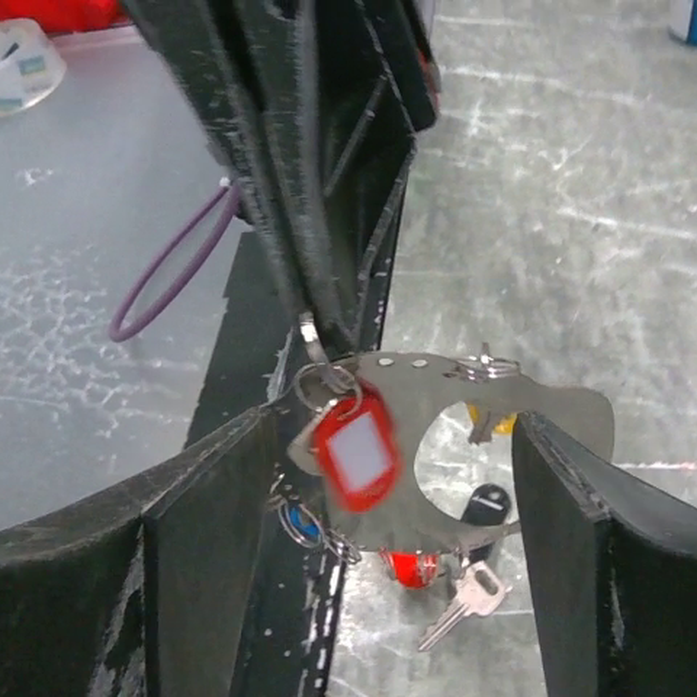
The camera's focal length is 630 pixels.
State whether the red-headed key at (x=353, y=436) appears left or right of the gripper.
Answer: left
